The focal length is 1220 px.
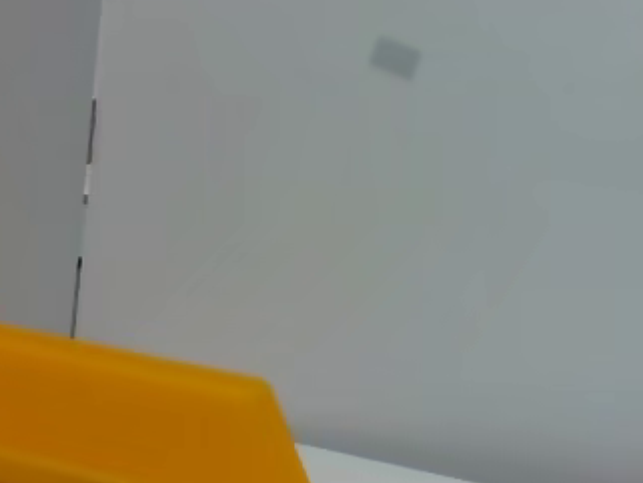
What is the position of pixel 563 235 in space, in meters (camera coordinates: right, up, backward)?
(0.153, 0.004, -0.780)

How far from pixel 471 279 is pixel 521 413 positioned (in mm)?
94

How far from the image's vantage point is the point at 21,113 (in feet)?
2.35

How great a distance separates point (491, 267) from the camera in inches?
31.10

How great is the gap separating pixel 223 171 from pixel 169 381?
0.28 meters

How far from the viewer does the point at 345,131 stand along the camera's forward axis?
78.6cm

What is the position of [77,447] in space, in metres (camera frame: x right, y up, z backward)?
(-0.111, -0.094, -0.557)

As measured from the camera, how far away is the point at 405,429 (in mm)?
819

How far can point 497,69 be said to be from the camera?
0.77m

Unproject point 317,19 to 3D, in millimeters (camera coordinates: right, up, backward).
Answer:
(-3, 142, -774)

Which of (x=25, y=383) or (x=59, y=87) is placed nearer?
(x=25, y=383)

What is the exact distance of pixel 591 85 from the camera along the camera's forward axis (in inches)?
29.95

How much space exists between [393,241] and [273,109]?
116 mm

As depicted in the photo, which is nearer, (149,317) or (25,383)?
(25,383)

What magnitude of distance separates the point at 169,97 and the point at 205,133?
0.110 ft

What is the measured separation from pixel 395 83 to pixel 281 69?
74 mm

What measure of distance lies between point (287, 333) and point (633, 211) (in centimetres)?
23.7

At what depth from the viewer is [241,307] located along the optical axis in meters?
0.82

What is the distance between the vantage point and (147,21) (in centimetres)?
78.6

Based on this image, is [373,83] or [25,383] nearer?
[25,383]

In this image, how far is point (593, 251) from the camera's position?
78.0 centimetres
